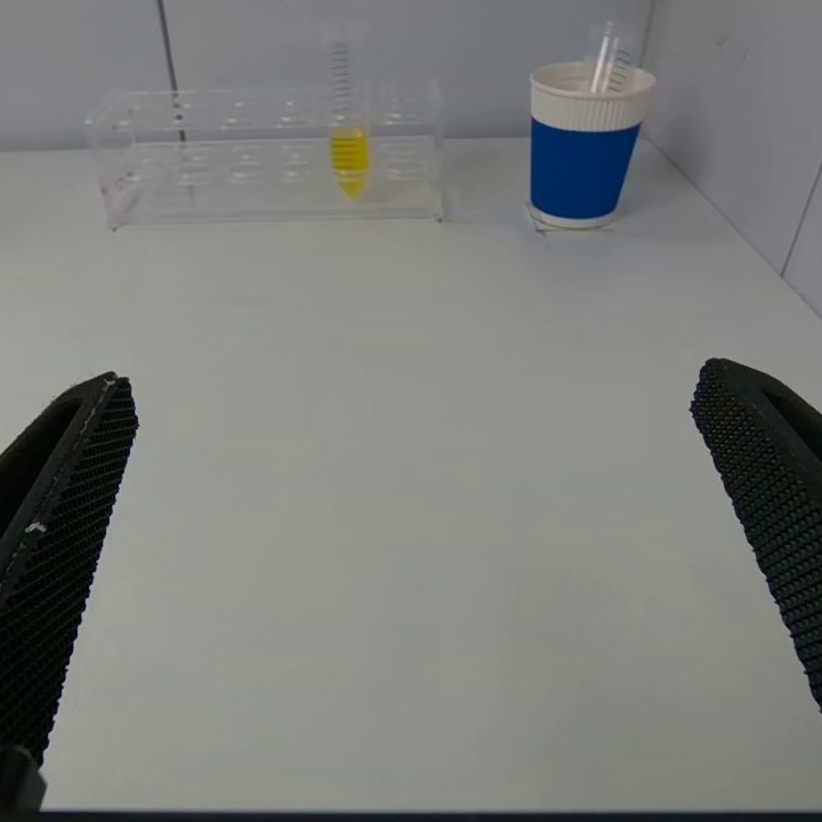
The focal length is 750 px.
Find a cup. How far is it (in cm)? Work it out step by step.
Location: (587, 123)
Edge pixels: (591, 228), (592, 93)
Size in the image = √((592 − 591)² + (228 − 93)²) = 135 px
Real size ≈ 8.7 cm
Distance from the camera = focal length × real size / size in the image = 750 × 8.7 / 135 = 48.3 cm
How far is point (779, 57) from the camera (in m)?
0.437
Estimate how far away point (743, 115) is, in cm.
47.7
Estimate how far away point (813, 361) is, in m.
0.371
